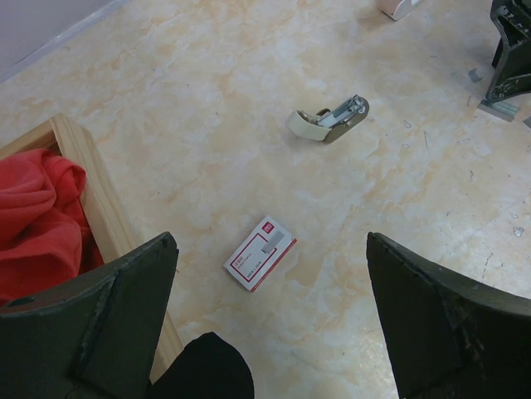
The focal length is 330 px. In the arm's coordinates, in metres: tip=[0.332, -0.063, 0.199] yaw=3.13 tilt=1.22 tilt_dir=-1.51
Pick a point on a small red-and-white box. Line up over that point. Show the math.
Small red-and-white box: at (270, 241)
Spot straight below the gripper: (311, 280)
Gap right in the image ≈ -0.038 m
Gap up in the image ≈ 0.037 m
Image right, in the arm's axes = (cos(yaw), sin(yaw)) = (cos(3.13), sin(3.13)) = (-1.000, 0.012)
Image up, in the arm's axes = (-sin(yaw), cos(yaw)) = (-0.012, -1.000)
Move = gap right × image right + gap up × image up = -0.038 × (-1.000, 0.012) + 0.037 × (-0.012, -1.000) = (0.038, -0.037) m
New position = tip + move = (0.332, -0.063) + (0.038, -0.037) = (0.370, -0.100) m
Distance to move = √(0.038² + (-0.037)²) = 0.053 m
Lined up before moving (within 0.02 m)? 0.053 ≥ 0.02, so no
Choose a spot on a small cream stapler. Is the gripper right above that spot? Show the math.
Small cream stapler: at (325, 126)
Spot straight below the gripper: (311, 280)
Gap right in the image ≈ 0.023 m
Gap up in the image ≈ 0.151 m
Image right, in the arm's axes = (cos(yaw), sin(yaw)) = (cos(3.13), sin(3.13)) = (-1.000, 0.012)
Image up, in the arm's axes = (-sin(yaw), cos(yaw)) = (-0.012, -1.000)
Move = gap right × image right + gap up × image up = 0.023 × (-1.000, 0.012) + 0.151 × (-0.012, -1.000) = (-0.025, -0.151) m
New position = tip + move = (0.332, -0.063) + (-0.025, -0.151) = (0.307, -0.214) m
Distance to move = √((-0.025)² + (-0.151)²) = 0.153 m
Lined up (within 0.02 m)? 0.153 ≥ 0.02, so no
